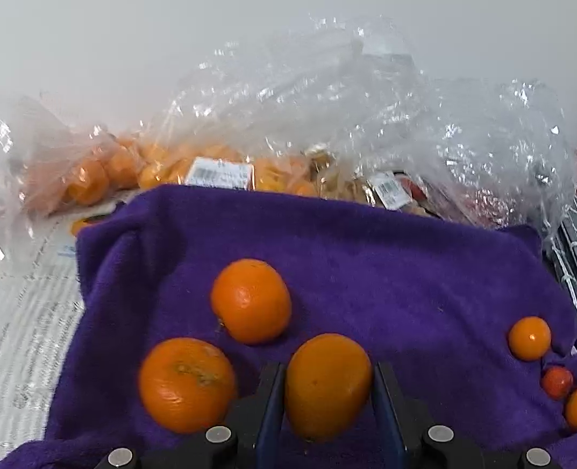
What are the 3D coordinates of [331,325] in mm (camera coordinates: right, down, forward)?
(25, 53, 185)

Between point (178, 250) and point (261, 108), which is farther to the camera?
point (261, 108)

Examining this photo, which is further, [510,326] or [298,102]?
[298,102]

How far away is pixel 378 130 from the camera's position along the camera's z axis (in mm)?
322

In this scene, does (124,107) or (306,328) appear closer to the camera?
(306,328)

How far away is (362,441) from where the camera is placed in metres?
0.125

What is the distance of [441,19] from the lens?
1.079 feet

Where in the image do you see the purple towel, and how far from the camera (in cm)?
[387,269], 24.0 cm

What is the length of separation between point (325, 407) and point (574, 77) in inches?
25.93

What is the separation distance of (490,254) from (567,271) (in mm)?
105

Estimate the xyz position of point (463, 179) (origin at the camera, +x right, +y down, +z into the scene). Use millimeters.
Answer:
(184, -64, 317)

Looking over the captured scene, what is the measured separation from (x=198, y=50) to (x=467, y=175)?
32.2 cm

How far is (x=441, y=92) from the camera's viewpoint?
0.999 ft

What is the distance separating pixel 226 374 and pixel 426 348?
0.404 feet

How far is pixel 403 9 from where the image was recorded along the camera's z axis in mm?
320

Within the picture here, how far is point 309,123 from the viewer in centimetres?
32.2

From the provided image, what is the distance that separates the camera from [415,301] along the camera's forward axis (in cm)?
21.3

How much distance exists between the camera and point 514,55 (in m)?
0.356
